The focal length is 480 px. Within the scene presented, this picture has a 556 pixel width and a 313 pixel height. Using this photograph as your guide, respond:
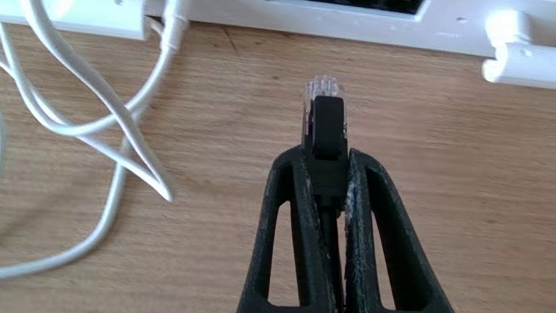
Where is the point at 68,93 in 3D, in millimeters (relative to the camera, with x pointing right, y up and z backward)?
(-75, 22, -172)

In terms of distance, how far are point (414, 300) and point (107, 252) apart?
0.10 m

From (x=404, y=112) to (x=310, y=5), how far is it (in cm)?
5.2

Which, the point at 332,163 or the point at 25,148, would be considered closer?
the point at 332,163

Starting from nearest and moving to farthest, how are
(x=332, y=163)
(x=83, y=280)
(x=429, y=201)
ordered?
(x=332, y=163)
(x=83, y=280)
(x=429, y=201)

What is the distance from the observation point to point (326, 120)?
0.388ft

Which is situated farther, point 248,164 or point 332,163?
point 248,164

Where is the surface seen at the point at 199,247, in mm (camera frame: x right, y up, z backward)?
(-25, -29, -153)

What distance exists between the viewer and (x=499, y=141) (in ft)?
0.59

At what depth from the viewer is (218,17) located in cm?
18.4

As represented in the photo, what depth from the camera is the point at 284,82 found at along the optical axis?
0.596ft

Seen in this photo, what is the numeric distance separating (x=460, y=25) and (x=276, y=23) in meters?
0.07

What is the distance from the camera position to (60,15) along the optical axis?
15.4 centimetres

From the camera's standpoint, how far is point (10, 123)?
0.17 metres

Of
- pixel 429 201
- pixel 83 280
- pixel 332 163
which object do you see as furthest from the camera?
pixel 429 201

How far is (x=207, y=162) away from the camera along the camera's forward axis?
6.53 inches

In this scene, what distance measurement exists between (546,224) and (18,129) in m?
0.19

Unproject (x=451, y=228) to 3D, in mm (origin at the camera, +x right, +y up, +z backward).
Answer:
(60, -25, -163)

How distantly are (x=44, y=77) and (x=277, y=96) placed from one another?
3.31 inches

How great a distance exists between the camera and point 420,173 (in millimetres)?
171

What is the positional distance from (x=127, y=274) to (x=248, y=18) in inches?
4.00

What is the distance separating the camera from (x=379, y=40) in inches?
7.45
